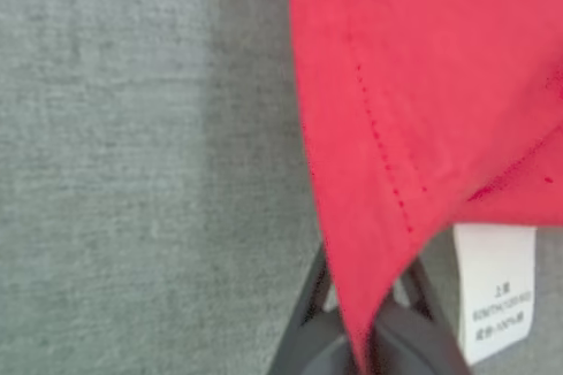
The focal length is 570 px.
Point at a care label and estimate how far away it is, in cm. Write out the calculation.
Position in the image: (494, 247)
Endpoints: (495, 224), (495, 353)
Size in the image = 353 - 224 = 129 px
True size ≈ 3.3 cm
Depth = focal length * true size / size in the image = 570 * 3.3 / 129 = 14.6 cm
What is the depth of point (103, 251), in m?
0.095
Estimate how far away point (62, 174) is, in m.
0.093
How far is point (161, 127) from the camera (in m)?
0.101
